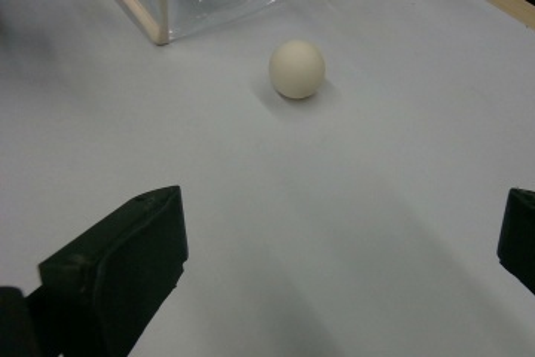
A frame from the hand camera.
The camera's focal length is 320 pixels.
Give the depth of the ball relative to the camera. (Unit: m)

~0.213 m

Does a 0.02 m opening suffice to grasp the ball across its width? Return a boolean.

False

